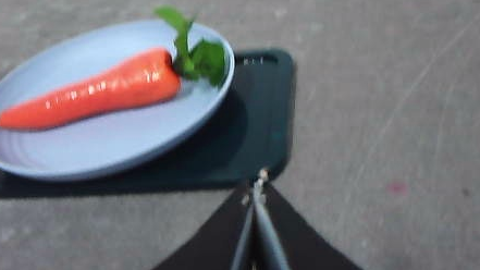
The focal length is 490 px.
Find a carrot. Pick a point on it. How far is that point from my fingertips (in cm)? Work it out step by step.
Where the fingertips would meet: at (258, 216), depth ≈ 12.3 cm
Carrot: at (143, 81), depth ≈ 36.6 cm
Ahead = object depth - fingertip depth = 36.6 - 12.3 = 24.3 cm
Right of the fingertips ≈ -8.4 cm
Down from the fingertips ≈ -4.3 cm
Total distance = √(ahead² + right² + down²) = √(24.3² + (-8.4)² + (-4.3)²) = 26.1 cm
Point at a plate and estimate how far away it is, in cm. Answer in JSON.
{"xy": [111, 143], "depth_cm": 35.4}
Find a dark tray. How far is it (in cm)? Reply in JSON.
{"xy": [247, 137], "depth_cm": 34.1}
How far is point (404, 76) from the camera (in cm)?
37.7
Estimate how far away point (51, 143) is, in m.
0.366
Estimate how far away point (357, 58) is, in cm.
40.9
